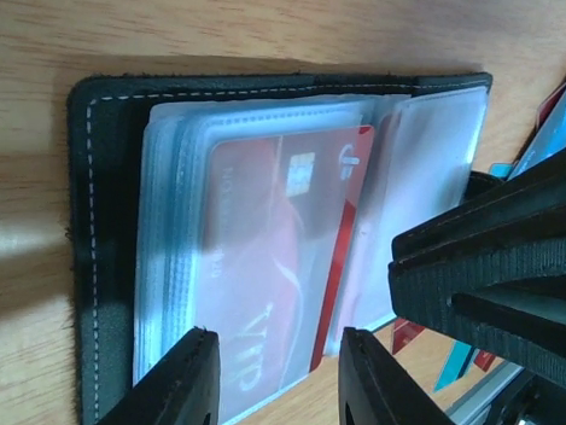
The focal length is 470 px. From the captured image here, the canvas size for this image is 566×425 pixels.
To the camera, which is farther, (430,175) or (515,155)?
(515,155)

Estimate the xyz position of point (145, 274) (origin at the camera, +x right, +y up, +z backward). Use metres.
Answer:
(-0.028, -0.013, -0.098)

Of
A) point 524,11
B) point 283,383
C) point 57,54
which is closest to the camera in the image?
point 57,54

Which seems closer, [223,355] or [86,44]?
[86,44]

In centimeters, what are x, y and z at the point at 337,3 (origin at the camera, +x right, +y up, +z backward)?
(1.3, 5.2, -11.4)

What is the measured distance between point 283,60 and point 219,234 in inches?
1.72

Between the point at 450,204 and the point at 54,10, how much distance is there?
0.147 m

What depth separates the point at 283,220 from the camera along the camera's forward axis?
0.117 meters

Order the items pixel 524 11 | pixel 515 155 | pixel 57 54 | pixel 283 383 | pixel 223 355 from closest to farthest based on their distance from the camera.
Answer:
pixel 57 54 < pixel 223 355 < pixel 283 383 < pixel 524 11 < pixel 515 155

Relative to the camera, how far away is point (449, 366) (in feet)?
1.006

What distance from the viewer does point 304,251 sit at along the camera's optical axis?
0.422 ft

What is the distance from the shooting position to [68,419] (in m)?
0.113

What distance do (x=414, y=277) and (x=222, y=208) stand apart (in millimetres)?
50

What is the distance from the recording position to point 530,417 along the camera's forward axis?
1.609 feet

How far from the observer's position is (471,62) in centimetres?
17.0

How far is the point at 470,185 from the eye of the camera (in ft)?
0.606

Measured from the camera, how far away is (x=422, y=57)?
148 mm

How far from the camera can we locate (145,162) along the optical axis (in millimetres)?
88

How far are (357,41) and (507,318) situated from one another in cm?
8.1

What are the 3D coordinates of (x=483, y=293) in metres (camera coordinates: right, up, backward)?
(0.052, -0.021, -0.124)

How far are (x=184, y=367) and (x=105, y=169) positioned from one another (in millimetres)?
38

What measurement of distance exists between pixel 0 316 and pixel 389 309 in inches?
5.33

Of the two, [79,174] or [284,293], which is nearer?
[79,174]
